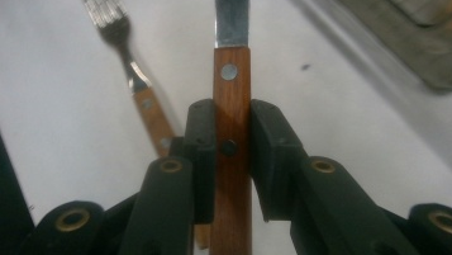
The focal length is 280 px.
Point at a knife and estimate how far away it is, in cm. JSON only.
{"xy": [231, 226], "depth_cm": 8.1}
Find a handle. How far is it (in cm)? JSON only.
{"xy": [147, 102], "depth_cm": 16.8}
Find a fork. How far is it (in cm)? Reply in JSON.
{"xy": [104, 5], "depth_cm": 20.9}
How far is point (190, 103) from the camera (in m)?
0.18
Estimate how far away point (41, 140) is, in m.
0.18
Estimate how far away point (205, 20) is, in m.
0.20
